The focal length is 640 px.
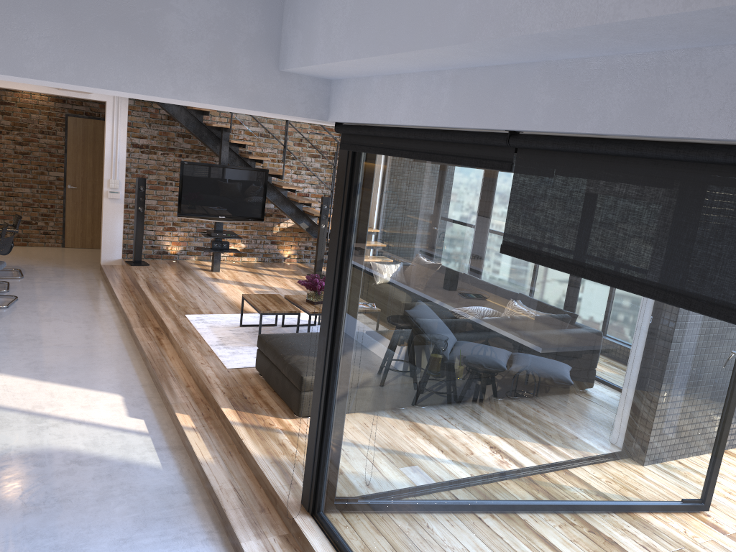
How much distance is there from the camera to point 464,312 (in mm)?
2304

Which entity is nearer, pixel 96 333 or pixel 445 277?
pixel 445 277

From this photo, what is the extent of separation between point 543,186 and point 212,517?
2794 mm

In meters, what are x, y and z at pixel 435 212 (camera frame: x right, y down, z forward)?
(0.26, -0.28, 2.47)

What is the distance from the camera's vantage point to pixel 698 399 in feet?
4.94

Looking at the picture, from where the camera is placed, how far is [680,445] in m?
1.55

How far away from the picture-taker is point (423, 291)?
254cm

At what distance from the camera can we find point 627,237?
1.57 meters

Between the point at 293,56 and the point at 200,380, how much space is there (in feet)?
10.6

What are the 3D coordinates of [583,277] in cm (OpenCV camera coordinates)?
(57, -2, 168)

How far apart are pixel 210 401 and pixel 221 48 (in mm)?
2946

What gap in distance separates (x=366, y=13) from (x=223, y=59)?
33.5 inches

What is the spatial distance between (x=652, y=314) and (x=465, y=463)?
0.96 m

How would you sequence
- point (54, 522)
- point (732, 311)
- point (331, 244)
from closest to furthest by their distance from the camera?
point (732, 311) < point (331, 244) < point (54, 522)

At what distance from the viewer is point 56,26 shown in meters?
2.37

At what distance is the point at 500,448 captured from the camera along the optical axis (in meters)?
2.13

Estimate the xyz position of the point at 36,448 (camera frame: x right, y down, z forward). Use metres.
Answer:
(-2.16, 1.06, 4.15)

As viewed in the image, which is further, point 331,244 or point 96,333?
point 96,333

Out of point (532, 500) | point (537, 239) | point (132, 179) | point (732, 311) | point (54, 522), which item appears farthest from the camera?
point (132, 179)

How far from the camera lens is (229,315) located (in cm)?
698

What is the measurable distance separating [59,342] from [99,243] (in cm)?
494

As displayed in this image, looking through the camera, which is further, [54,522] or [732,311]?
[54,522]

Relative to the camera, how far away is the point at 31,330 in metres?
6.33
